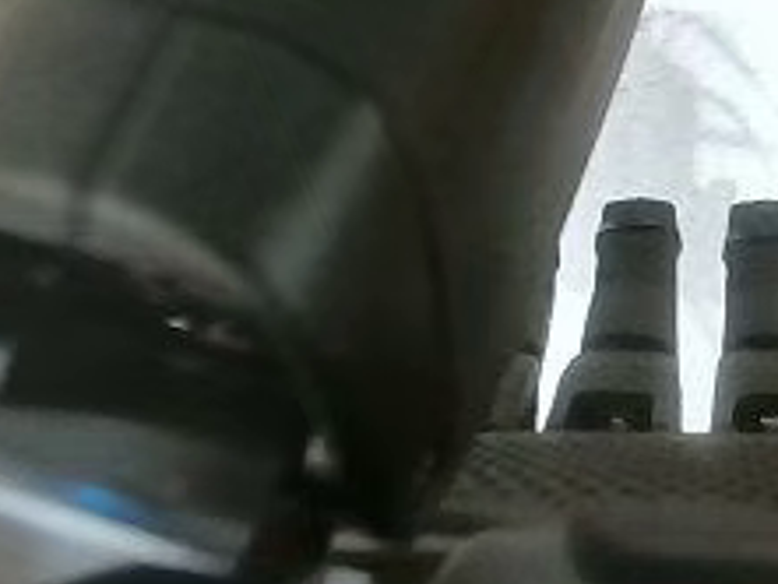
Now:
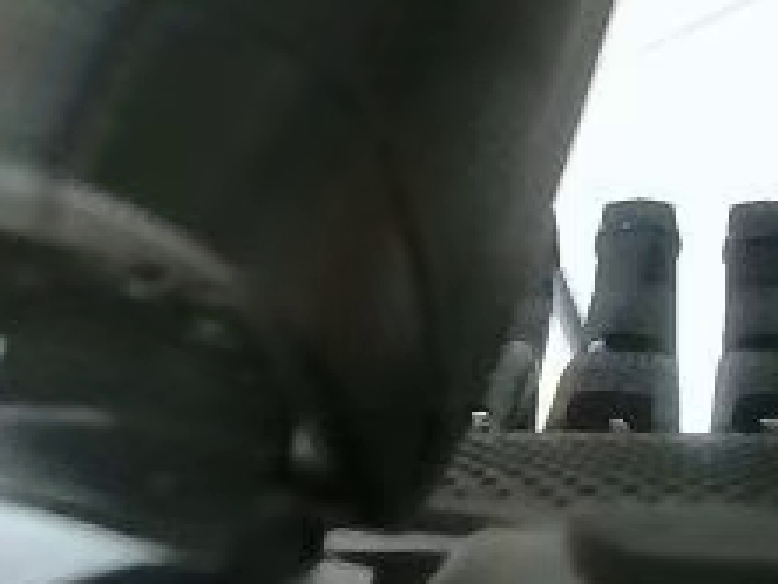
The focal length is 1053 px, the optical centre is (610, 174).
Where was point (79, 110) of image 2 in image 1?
on the gripper
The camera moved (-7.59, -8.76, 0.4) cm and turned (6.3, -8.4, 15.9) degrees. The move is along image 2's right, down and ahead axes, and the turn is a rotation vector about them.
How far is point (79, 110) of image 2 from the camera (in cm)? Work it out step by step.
Match in image 1: it moves with the camera, so can't triangulate
Estimated depth ≈ 4.7 cm
